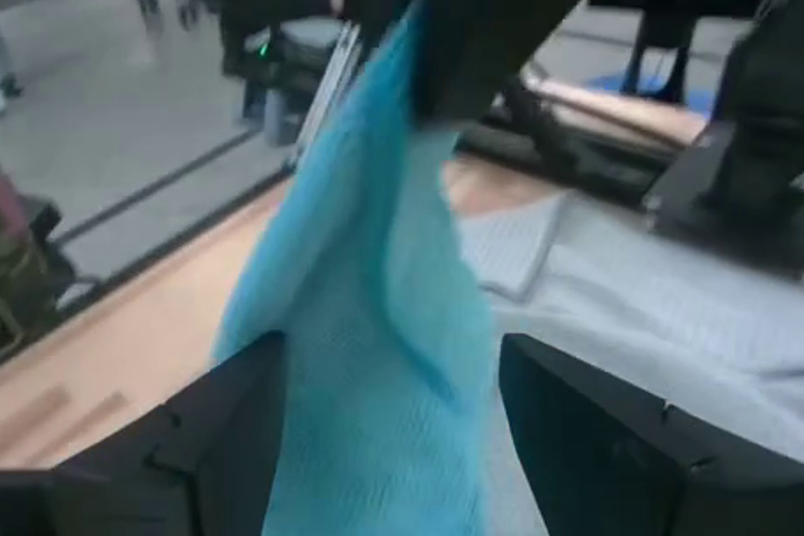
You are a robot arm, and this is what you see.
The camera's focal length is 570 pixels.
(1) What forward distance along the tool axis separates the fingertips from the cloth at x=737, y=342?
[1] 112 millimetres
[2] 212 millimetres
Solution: 2
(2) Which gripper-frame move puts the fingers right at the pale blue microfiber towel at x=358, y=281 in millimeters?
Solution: 7 millimetres to the left, 15 millimetres up, 1 millimetre back
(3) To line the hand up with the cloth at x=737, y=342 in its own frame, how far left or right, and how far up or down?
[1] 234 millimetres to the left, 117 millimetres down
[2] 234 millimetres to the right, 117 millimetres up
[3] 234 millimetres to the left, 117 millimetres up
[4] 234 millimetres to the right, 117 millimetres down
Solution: 4
